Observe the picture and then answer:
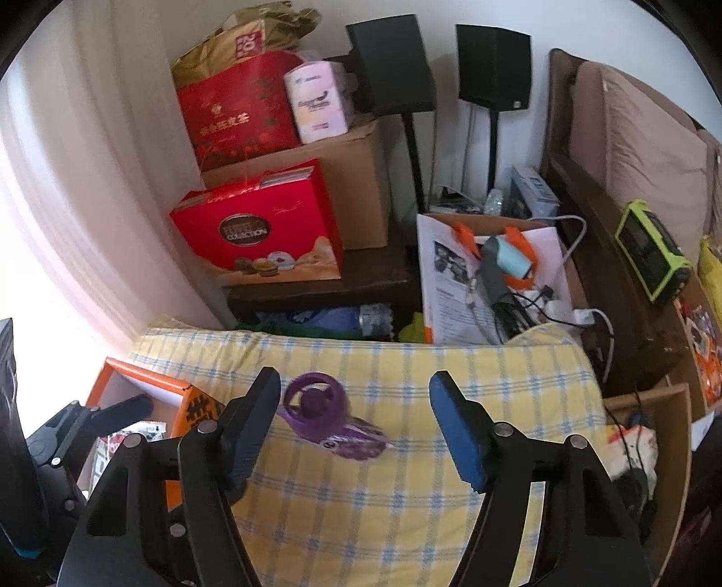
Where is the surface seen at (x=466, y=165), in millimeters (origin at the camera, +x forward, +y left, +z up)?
(746, -350, 420)

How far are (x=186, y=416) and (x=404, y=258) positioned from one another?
20.25 inches

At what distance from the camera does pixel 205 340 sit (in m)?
0.30

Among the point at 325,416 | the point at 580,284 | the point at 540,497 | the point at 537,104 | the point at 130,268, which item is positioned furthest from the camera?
the point at 537,104

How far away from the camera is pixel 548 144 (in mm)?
578

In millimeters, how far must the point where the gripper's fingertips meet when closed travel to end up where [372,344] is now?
132

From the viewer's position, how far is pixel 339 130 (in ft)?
1.50

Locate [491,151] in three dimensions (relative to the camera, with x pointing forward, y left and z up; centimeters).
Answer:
(62.1, -37.9, 41.2)

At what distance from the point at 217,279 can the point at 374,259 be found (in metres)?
0.37

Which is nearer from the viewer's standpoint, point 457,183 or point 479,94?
point 479,94

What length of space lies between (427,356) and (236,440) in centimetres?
20.2

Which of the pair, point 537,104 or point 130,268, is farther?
point 537,104

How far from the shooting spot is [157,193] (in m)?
0.43

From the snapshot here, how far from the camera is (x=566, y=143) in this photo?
540mm

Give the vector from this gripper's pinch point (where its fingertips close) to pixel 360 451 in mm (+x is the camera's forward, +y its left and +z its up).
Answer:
(42, -3, -68)

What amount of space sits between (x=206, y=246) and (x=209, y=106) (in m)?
0.30

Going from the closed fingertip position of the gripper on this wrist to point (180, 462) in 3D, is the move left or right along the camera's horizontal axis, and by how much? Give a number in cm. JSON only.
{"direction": "left", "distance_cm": 4.6}

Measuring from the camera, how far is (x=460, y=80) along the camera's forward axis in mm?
487

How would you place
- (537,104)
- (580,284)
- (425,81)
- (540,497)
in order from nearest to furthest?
(540,497) → (425,81) → (580,284) → (537,104)

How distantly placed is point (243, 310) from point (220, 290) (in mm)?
84

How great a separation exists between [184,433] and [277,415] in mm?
92

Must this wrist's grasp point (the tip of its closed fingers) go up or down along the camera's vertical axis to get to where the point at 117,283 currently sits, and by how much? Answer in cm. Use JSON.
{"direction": "up", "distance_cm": 6.3}

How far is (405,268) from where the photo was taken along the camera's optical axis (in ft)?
1.86

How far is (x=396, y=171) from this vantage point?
30.30 inches

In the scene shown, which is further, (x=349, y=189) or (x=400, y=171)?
(x=400, y=171)

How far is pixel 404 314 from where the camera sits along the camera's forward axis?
2.014ft

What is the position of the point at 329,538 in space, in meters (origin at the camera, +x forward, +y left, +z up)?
(0.152, 0.019, -0.181)
